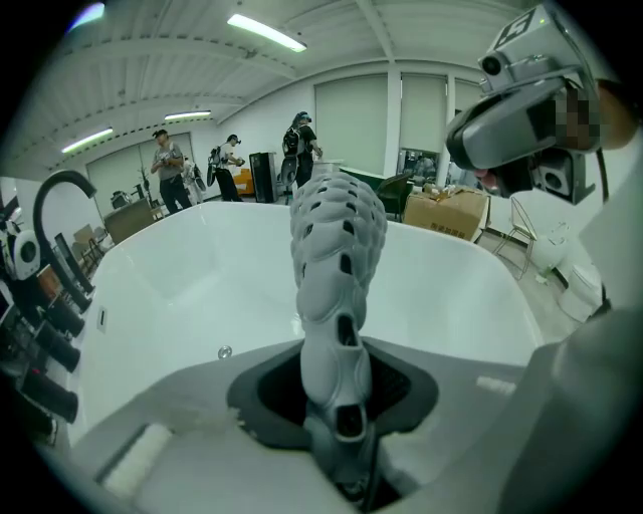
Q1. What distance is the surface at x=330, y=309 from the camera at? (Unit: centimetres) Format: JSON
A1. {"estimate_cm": 8.5}

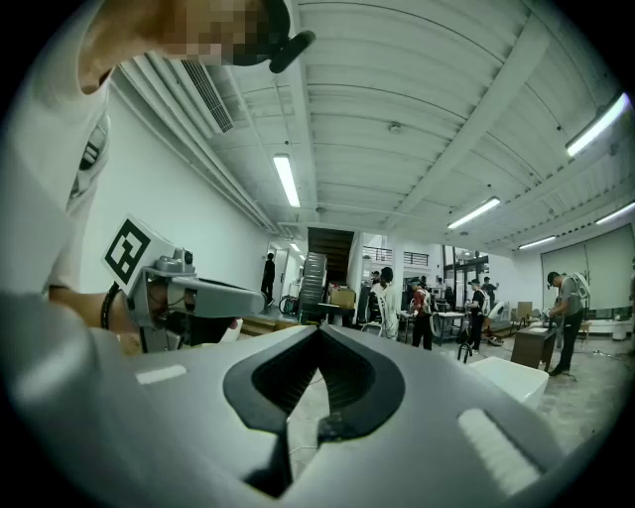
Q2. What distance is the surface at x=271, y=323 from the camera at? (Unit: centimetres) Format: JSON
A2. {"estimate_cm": 297.6}

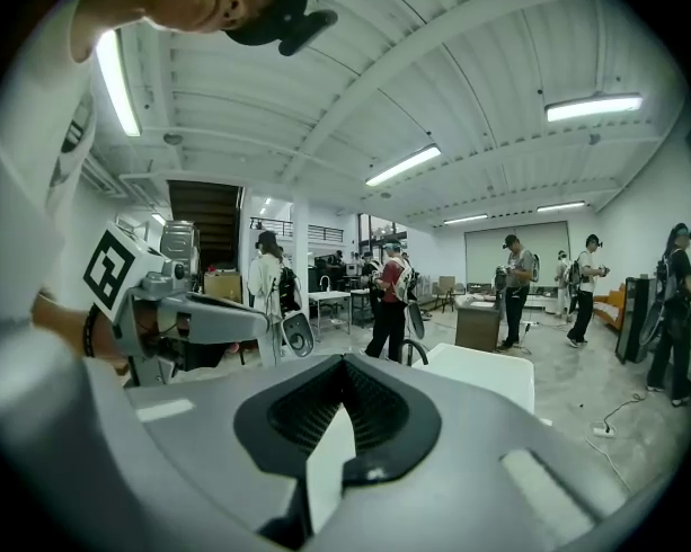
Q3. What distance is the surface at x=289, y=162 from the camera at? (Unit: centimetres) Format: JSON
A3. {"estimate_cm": 220.1}

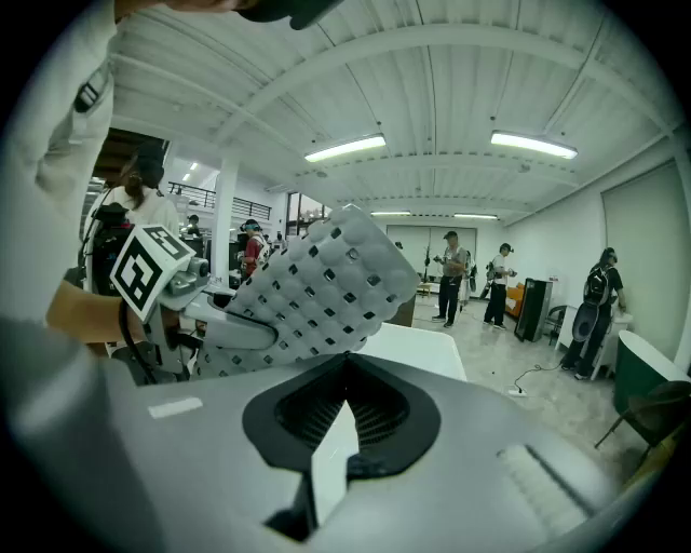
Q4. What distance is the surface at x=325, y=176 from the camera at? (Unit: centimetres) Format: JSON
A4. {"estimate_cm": 256.1}

